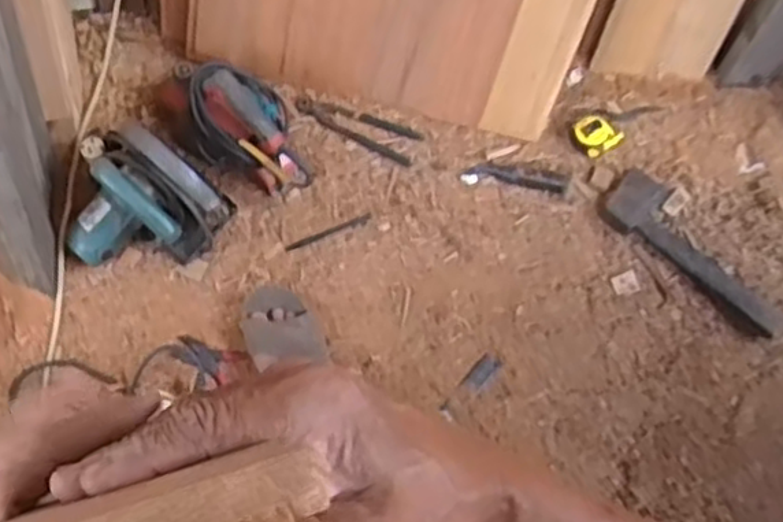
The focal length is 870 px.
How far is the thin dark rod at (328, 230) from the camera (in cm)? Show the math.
Edges: (284, 249), (371, 217)
Actual size ≈ 15.0 cm
Size in the image = √((371 - 284)² + (249 - 217)²) = 93 px
Distance = focal length · actual size / size in the image = 870 · 15.0 / 93 = 140.3 cm
